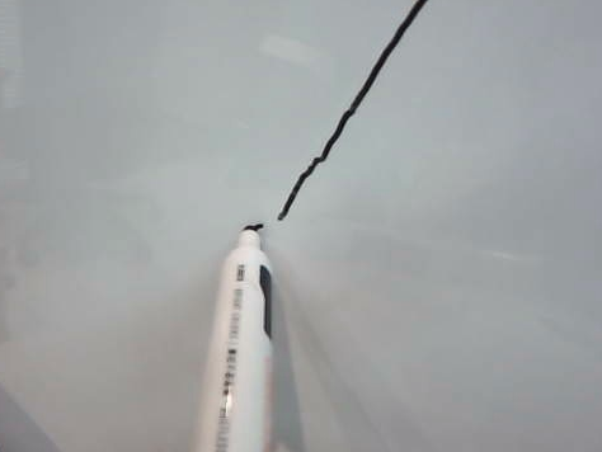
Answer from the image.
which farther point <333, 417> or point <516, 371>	point <333, 417>
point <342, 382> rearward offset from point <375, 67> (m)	0.028
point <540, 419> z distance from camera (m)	0.150
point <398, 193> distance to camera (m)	0.163
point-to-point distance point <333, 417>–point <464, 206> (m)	0.086
